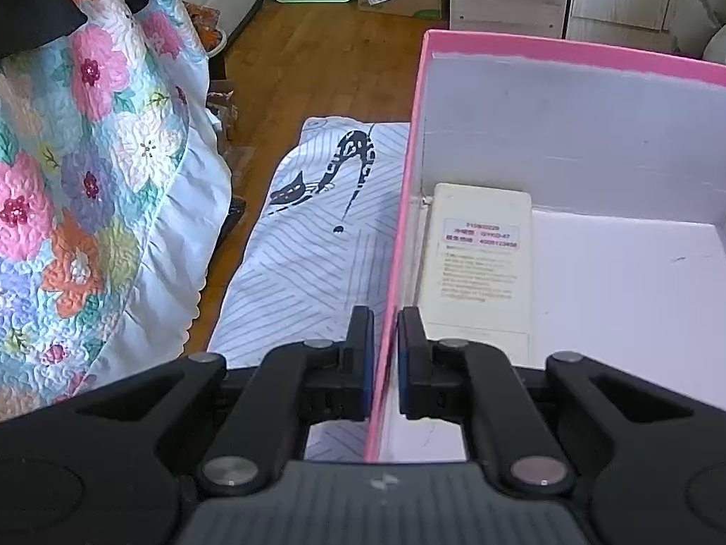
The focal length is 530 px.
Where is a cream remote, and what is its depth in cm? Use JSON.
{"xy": [481, 261], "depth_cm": 24.7}
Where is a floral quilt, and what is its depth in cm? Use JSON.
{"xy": [22, 182], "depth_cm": 59.4}
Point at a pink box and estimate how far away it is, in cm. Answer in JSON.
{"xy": [620, 60], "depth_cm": 21.8}
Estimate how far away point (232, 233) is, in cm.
122.6
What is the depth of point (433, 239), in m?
0.26
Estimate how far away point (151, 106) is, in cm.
93.1
